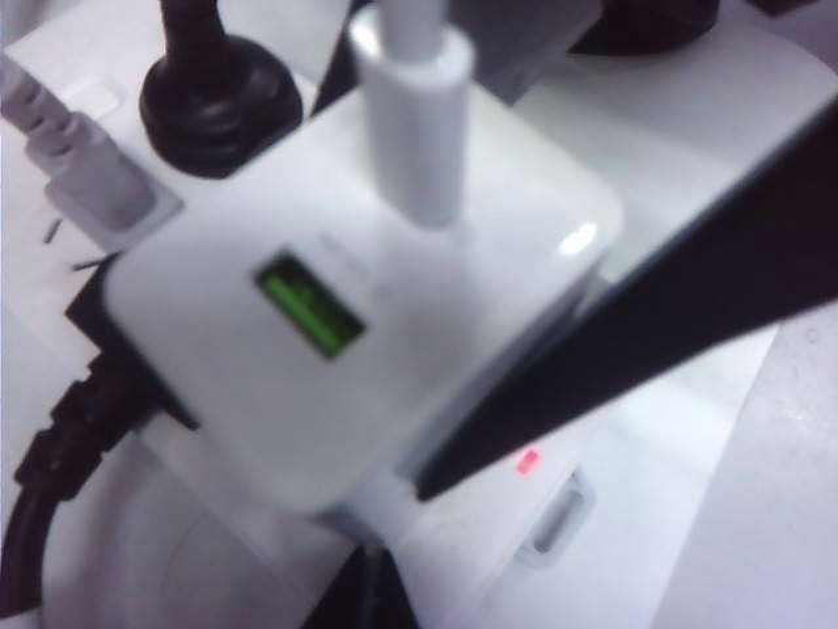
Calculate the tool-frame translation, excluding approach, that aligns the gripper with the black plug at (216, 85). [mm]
left 45, up 57
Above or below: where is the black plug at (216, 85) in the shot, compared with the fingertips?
above
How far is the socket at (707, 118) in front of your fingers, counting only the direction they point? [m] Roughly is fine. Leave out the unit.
0.15
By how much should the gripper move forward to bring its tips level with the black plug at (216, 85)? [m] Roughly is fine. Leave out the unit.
0.09
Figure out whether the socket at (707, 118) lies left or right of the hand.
right
